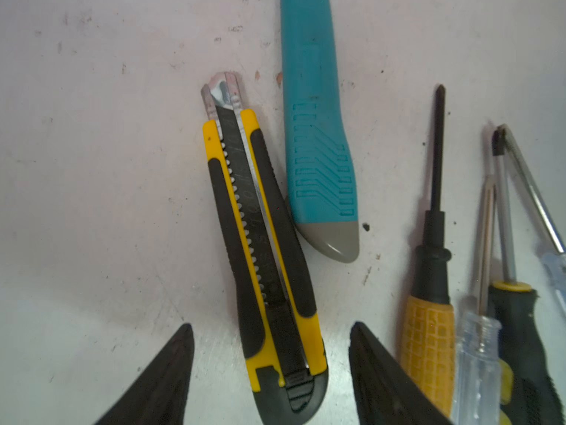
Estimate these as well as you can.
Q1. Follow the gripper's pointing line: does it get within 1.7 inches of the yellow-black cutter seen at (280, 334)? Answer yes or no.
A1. Yes.

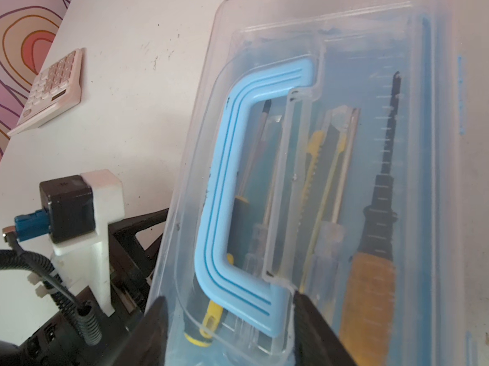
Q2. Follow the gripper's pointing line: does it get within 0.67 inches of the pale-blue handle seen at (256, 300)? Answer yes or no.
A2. No.

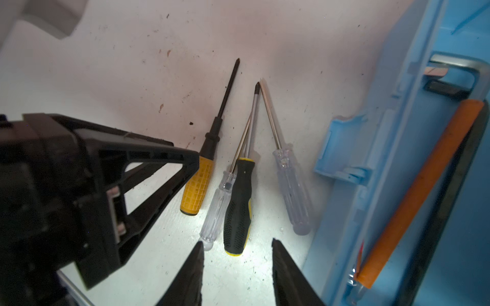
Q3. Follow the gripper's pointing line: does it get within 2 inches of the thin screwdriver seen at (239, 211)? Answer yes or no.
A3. Yes.

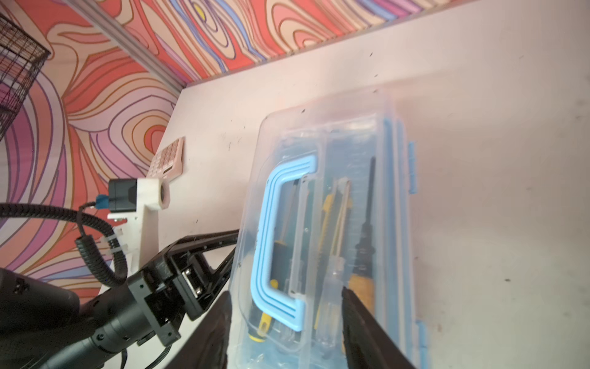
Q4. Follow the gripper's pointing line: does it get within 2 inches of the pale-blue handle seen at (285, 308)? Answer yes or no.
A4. No.

